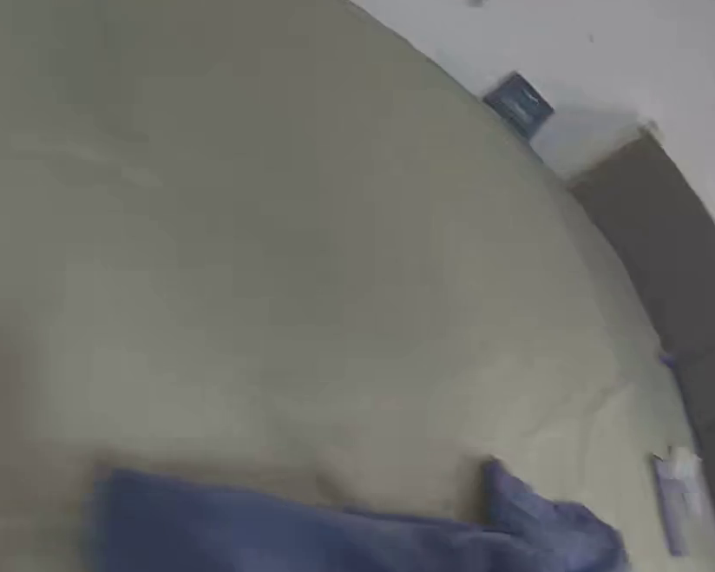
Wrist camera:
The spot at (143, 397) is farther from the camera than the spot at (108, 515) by 1.6 inches.
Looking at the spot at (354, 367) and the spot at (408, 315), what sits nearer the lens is the spot at (354, 367).
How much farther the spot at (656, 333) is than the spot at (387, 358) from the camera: 27.4 inches.
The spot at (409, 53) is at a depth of 37.1 inches.
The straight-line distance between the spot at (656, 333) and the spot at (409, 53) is 31.0 inches.
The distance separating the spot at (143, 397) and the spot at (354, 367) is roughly 5.1 inches.
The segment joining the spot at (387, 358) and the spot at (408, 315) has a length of 2.1 inches.
